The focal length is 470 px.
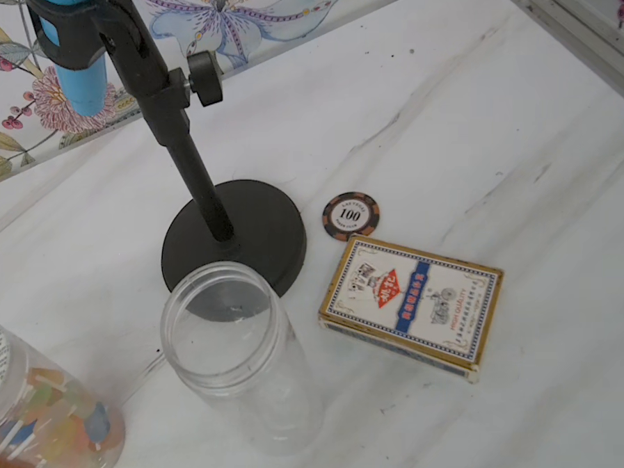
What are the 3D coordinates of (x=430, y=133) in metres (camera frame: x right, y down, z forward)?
(0.083, -0.069, 0.383)

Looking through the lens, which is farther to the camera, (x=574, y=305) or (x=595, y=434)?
(x=574, y=305)

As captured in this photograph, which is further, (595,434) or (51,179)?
(51,179)

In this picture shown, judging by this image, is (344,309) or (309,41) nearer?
(344,309)

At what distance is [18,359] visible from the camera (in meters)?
0.199

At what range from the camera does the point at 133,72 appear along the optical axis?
22.2 cm

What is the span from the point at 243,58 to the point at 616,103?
1.046ft

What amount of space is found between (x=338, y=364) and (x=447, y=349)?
6.2 cm

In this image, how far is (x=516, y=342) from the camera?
0.287 metres

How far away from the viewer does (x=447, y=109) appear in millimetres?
394

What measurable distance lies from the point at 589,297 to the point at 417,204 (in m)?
0.108

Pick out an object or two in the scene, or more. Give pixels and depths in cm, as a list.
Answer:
- microphone stand (230,237): 33.3 cm
- foil-sealed candy jar (19,405): 19.7 cm
- empty jar (242,361): 17.9 cm
- poker chip (351,213): 35.1 cm
- card box (410,303): 28.9 cm

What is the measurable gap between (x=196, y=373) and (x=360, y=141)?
0.258 metres

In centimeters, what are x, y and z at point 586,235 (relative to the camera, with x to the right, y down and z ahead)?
(15.5, 0.2, 31.7)

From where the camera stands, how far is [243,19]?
0.476 metres

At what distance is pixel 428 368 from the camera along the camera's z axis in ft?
0.934

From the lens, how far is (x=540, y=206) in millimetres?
332

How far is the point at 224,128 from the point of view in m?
0.434
